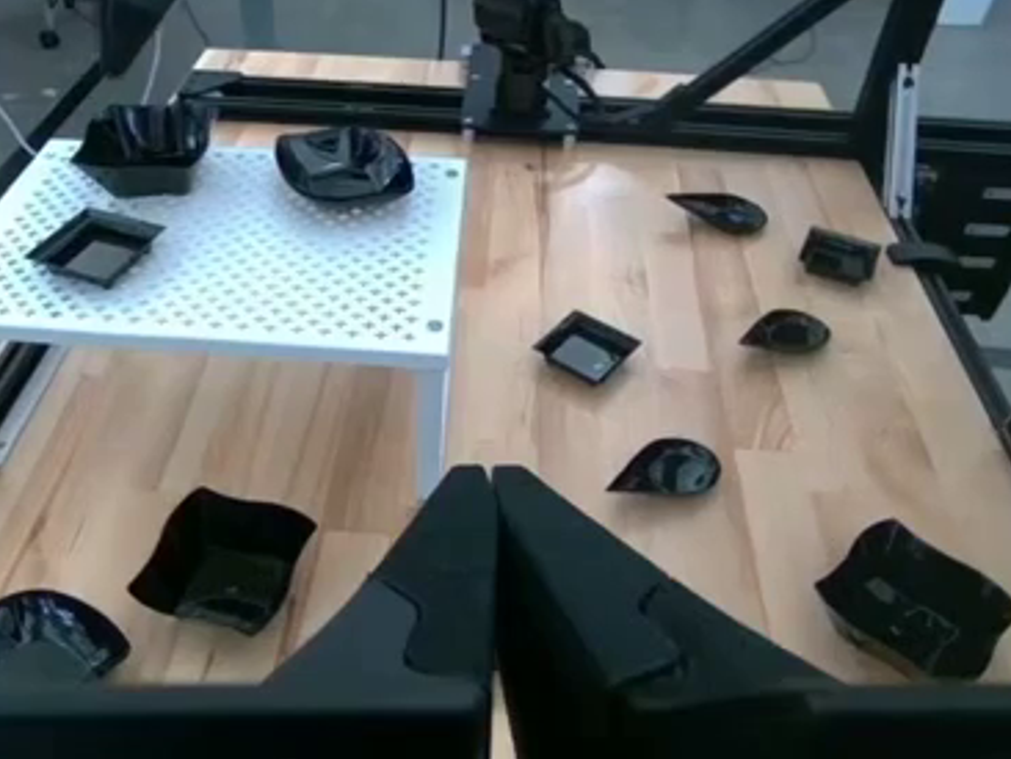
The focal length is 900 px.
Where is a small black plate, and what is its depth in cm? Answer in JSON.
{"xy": [586, 349], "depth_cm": 70.0}
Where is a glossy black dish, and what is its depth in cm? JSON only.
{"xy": [219, 572], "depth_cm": 52.9}
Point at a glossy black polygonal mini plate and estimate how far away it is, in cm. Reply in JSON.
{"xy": [918, 608], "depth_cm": 50.6}
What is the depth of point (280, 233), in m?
0.59
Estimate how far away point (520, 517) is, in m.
0.09
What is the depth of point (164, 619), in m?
0.53
